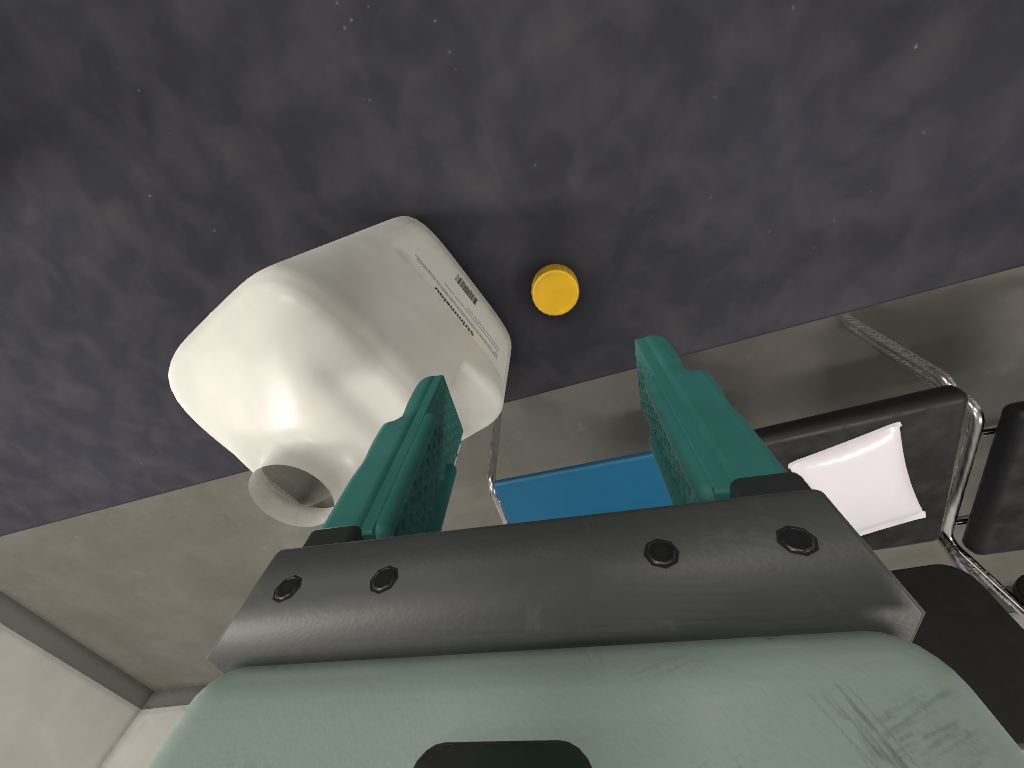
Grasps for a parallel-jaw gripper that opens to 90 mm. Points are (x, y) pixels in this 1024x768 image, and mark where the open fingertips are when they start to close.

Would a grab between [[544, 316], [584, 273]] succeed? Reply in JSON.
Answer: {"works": true}

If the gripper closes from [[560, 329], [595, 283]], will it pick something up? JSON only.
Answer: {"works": false, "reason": "slips"}

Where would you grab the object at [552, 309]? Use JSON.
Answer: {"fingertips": [[531, 268], [576, 307]]}

